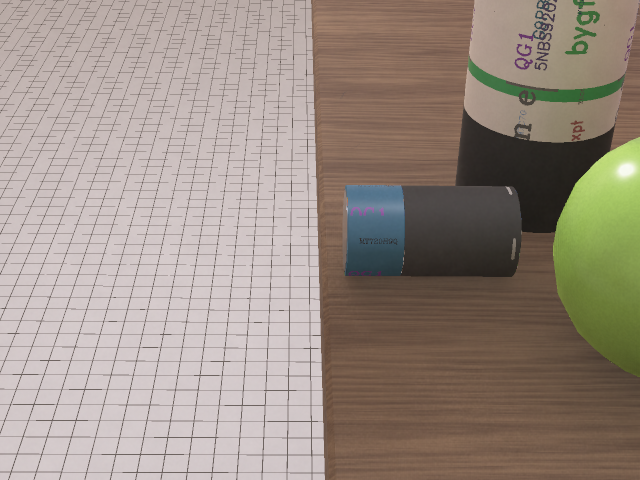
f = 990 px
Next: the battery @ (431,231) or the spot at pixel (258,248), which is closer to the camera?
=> The battery @ (431,231).
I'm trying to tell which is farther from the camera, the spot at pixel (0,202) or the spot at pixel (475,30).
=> The spot at pixel (0,202).
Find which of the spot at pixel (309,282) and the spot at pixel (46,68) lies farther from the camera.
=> The spot at pixel (46,68).
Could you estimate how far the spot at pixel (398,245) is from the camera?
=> 1.1 ft.
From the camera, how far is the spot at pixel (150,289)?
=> 6.3 ft.
